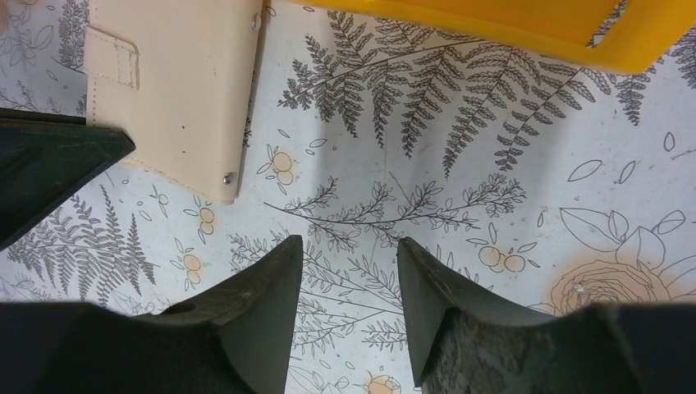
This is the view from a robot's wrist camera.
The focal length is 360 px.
Input: between the point at (25, 150) and the point at (437, 330) which is further from camera
Output: The point at (25, 150)
Input: Let me know the depth of the point at (460, 277). In cm, please. A rough figure will do.
Output: Approximately 10 cm
Input: Can you tell if the point at (606, 180) is more than 21 cm away from the camera? Reply YES or NO.
Output: NO
Input: Need depth of the point at (317, 297) from the camera. In cm, please. A rough figure will do.
Output: Approximately 19 cm
Input: What's the distance from my viewpoint to the point at (396, 310)? In cm, please. A rough figure will do.
Output: Approximately 17 cm
Input: How far into the scene is the point at (441, 190), counting from the camera? In cm, please. A rough figure will do.
Output: Approximately 15 cm
Input: Please compute the straight-line distance between the point at (441, 190) and the point at (437, 330). In cm, please. A rough figure will do.
Output: Approximately 8 cm
Input: What's the straight distance from the point at (396, 310) over to the point at (606, 180)? In cm, please. A rough figure will do.
Output: Approximately 10 cm
